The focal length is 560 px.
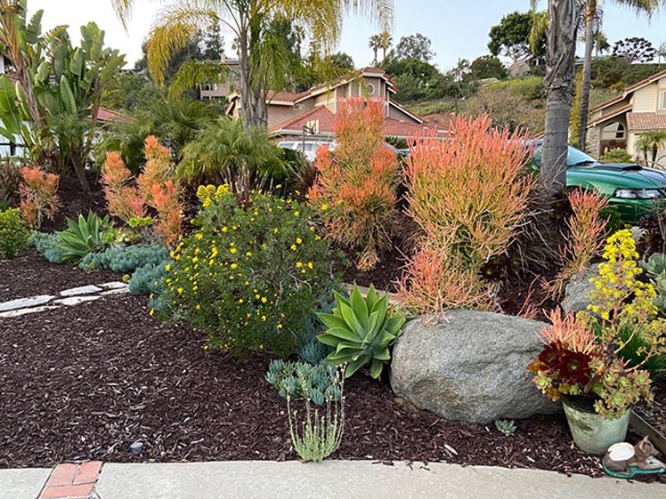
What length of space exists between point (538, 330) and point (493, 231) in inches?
42.3

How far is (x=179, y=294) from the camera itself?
387 centimetres

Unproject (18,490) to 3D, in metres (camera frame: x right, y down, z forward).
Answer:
(-1.38, 1.06, 2.47)

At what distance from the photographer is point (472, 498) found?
7.92ft

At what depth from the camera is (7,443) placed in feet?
9.53

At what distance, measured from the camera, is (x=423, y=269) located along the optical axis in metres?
3.66

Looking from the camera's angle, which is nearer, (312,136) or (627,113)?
(312,136)

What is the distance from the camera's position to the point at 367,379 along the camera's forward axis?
358 cm

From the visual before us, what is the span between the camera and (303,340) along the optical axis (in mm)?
3827

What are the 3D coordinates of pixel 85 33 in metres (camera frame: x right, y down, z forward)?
(-5.51, -4.80, 12.47)

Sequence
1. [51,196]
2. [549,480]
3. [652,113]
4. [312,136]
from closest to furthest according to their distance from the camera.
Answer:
[549,480] → [51,196] → [312,136] → [652,113]

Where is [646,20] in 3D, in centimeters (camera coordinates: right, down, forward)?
(1113, -811, 1977)

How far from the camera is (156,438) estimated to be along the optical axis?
294 centimetres

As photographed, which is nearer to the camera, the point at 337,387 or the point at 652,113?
the point at 337,387

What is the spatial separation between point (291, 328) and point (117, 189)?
5.90m

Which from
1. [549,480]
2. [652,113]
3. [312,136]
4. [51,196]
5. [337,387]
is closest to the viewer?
[549,480]

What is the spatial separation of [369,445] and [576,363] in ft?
3.66

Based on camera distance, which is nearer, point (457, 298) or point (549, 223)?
point (457, 298)

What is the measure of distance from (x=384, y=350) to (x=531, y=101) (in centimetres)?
4117

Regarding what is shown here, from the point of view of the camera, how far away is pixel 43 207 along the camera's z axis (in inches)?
379

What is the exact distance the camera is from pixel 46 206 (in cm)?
986

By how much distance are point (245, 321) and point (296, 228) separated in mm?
779

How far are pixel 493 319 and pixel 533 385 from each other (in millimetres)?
480
